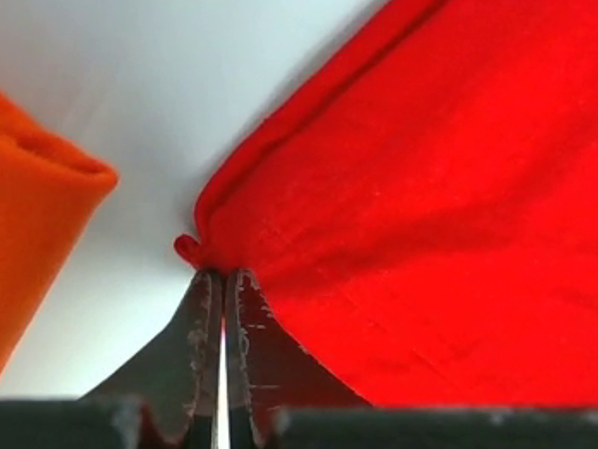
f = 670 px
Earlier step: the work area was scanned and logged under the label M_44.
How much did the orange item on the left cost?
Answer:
Can't tell from the photo
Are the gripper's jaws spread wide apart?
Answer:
No, they're nearly closed
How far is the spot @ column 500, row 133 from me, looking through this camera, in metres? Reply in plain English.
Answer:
The depth is 0.153 m.
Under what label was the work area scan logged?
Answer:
The work area scan was logged under the label M_44.
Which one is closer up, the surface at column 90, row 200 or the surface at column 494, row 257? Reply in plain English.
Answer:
Closer: the surface at column 90, row 200
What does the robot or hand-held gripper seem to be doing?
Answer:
Gripping or folding cloth
